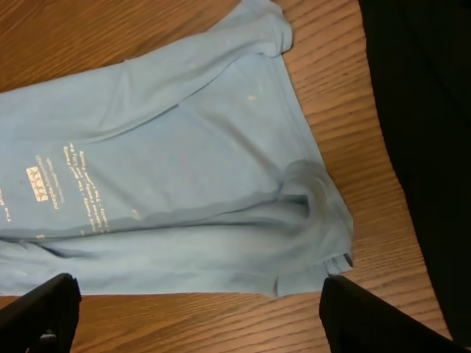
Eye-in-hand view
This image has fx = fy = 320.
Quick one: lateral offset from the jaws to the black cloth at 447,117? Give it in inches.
7.6in to the right
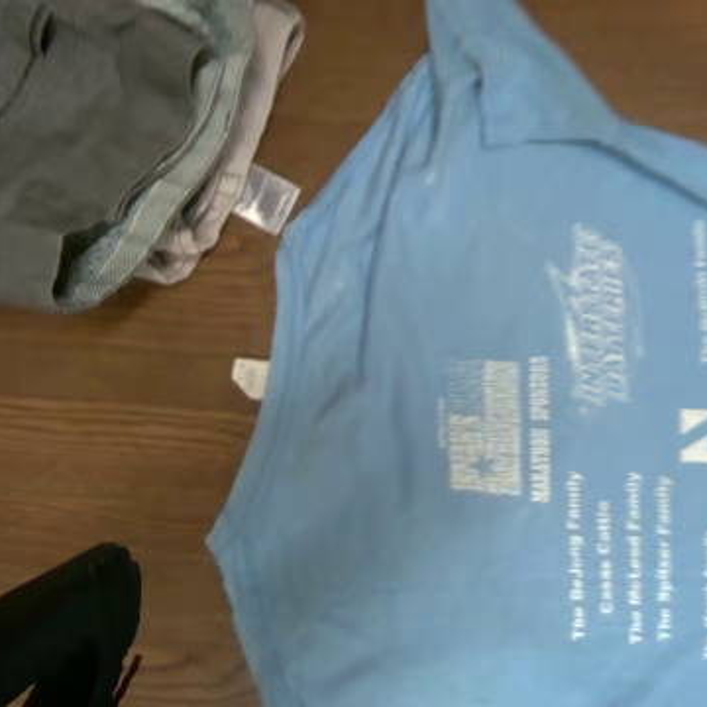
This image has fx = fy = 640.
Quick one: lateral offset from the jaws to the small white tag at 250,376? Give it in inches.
5.0in to the left
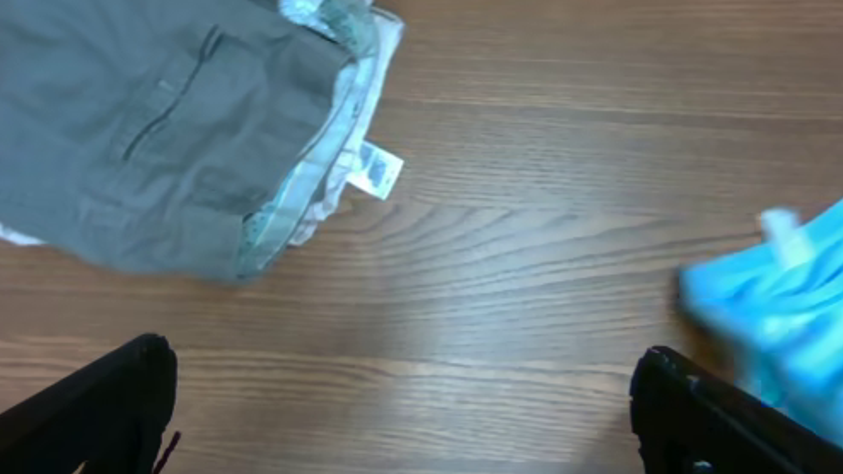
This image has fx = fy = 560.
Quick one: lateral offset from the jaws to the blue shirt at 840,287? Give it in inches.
12.6in to the right
